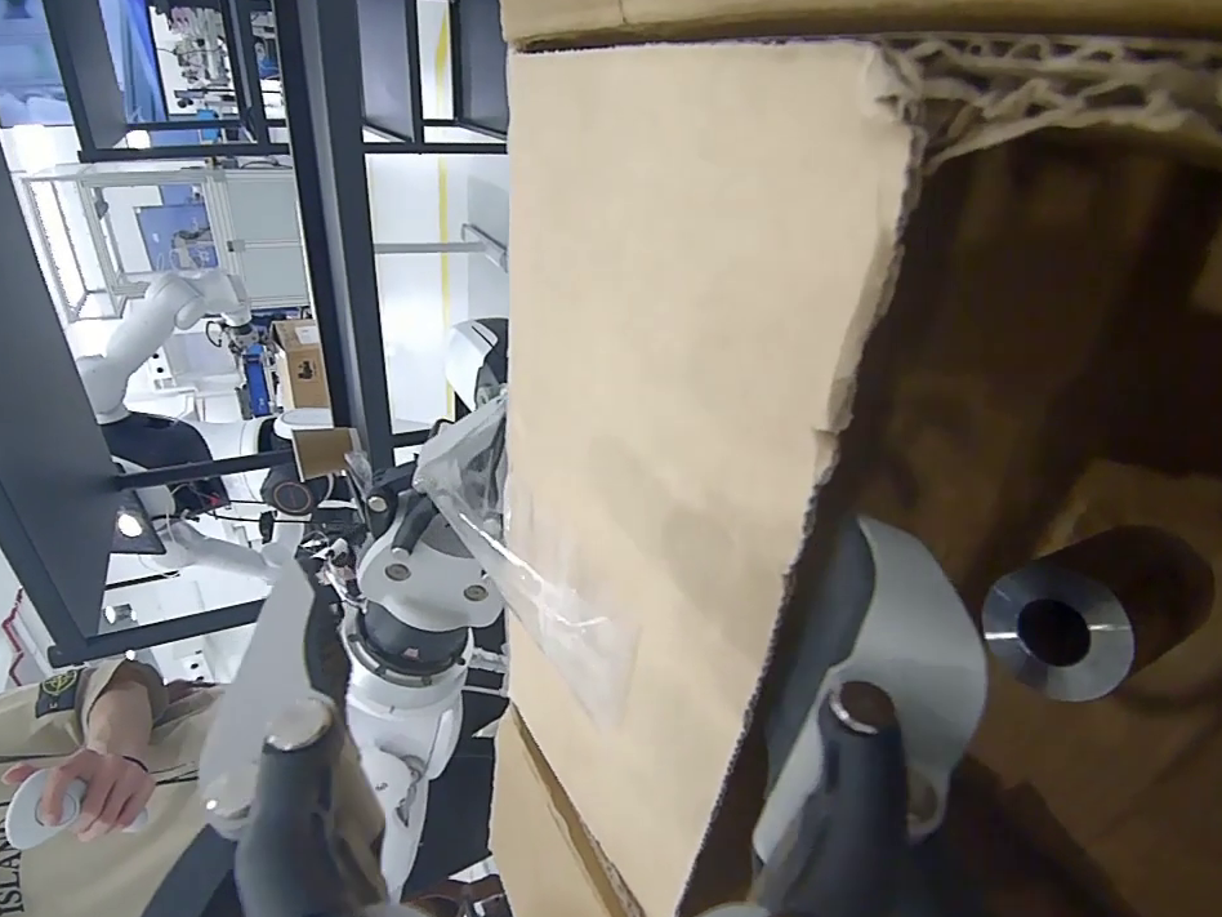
Which way should the camera pan to push the metal cylinder located at column 1079, row 619 out of the frame as quickly as possible: left or right?
left
Should a person facing the camera turn right to look at the metal cylinder located at column 1079, row 619?
no
